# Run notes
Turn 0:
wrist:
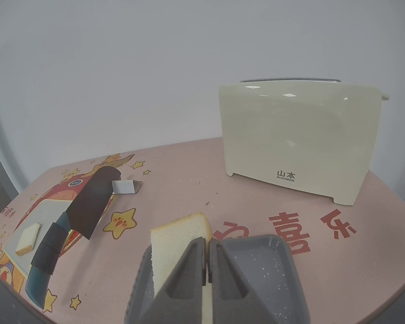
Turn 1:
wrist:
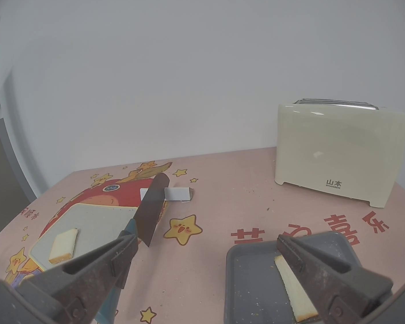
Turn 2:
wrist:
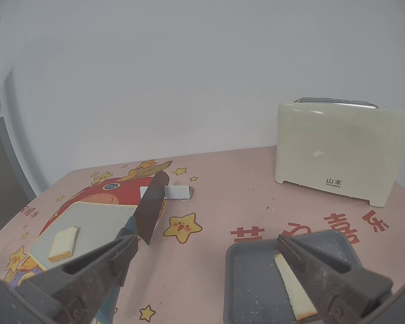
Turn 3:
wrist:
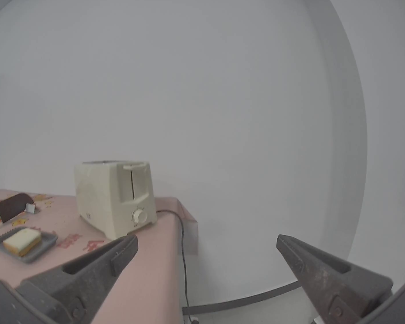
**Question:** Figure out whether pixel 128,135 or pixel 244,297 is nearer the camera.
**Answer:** That's pixel 128,135.

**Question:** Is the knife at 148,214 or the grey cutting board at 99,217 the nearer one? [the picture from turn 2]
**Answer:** Should be the knife.

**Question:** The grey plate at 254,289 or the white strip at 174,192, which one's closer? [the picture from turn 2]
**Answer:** The grey plate is closer.

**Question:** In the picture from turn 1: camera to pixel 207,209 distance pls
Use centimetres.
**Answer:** It's roughly 26.6 cm from the lens.

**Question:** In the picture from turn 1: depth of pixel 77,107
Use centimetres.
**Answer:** It's roughly 49.6 cm from the lens.

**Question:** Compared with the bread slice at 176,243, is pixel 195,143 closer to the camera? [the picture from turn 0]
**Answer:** no

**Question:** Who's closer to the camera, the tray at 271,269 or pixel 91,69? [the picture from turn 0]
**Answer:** The tray at 271,269 is closer to the camera.

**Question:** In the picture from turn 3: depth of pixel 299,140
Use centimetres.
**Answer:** About 58.5 cm.

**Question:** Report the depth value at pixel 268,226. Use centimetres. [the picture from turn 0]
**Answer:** About 16.7 cm from the camera.

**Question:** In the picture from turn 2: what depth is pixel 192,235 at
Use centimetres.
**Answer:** Somewhere near 21.3 cm.

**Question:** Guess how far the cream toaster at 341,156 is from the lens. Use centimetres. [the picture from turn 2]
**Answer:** I'd estimate 17.9 cm.

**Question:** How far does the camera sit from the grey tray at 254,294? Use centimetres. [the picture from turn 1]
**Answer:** 12.0 cm or so.

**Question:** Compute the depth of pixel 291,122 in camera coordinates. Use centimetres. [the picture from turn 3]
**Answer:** Looks like 57.9 cm.

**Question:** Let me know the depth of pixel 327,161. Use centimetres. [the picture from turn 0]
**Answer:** Depth: 15.2 cm.

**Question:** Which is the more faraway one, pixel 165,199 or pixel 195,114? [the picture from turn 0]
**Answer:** Pixel 195,114, it's more distant.

